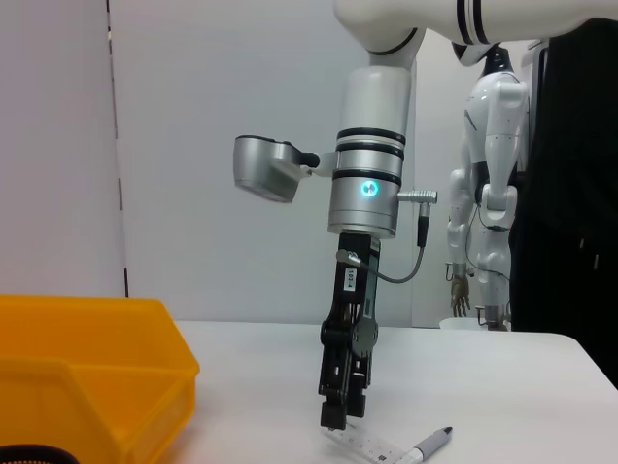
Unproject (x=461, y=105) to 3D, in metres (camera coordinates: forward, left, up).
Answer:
(2.466, -0.627, 0.522)

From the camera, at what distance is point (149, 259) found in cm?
83.2

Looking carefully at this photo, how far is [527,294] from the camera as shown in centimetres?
105.1

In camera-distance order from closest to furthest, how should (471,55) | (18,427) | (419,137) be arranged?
(18,427) < (471,55) < (419,137)

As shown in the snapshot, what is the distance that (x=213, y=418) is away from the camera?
1.796 feet

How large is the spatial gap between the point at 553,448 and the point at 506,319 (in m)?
1.423

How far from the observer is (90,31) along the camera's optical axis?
0.744m

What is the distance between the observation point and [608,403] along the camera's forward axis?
0.567m

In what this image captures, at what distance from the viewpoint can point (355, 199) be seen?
46.1 cm

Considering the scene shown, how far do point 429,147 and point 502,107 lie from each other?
2.357 ft

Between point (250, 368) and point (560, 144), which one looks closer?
point (250, 368)

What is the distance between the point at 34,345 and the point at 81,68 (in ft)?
1.180

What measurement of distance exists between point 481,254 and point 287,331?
3.995ft

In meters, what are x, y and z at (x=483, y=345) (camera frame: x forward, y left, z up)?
(0.718, -0.210, -0.137)

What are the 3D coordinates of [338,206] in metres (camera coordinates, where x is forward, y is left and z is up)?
(0.469, -0.024, 0.020)

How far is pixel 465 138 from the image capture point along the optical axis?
2.047 metres

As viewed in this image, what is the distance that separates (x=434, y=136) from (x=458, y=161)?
0.474 ft

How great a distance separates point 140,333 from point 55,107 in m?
0.315

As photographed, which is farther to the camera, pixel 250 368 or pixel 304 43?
pixel 304 43

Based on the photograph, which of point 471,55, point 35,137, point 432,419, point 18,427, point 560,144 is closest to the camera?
point 18,427

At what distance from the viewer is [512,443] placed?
498 millimetres

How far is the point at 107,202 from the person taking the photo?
79.0 cm
